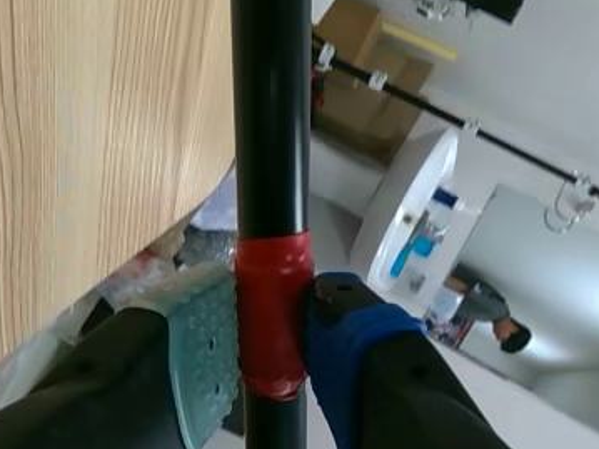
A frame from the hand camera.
farther from camera: pixel <334, 159> than pixel <416, 363>? Reply YES or NO.
=> YES.
Judging from the image, how far is pixel <119, 356> from pixel <35, 354> (m)?
=> Close to 2.01 metres.
Let me know whether pixel <531, 361> is farther from the camera than 3 metres. Reply YES or NO.
=> NO.
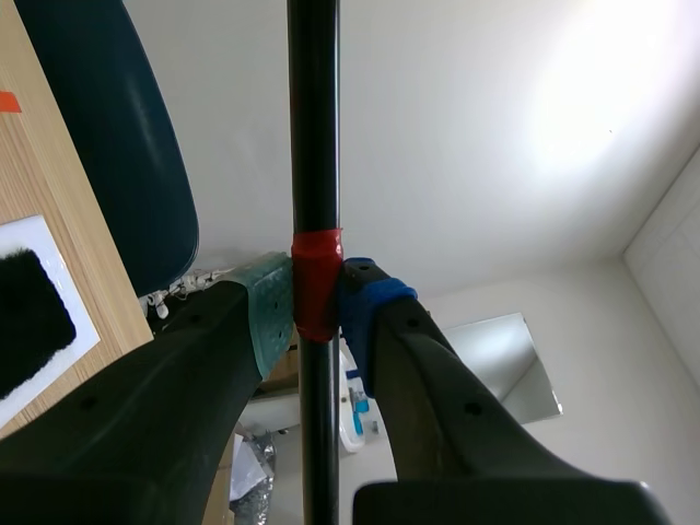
farther from camera: pixel <271, 152> than pixel <63, 197>? Reply YES or NO.
=> YES.
Judging from the image, how far is pixel <271, 103> from pixel <678, 335> (m)?
=> Close to 2.34 metres.
Let me know whether pixel <271, 103> is farther from the camera than 3.1 metres. Reply YES or NO.
=> NO.
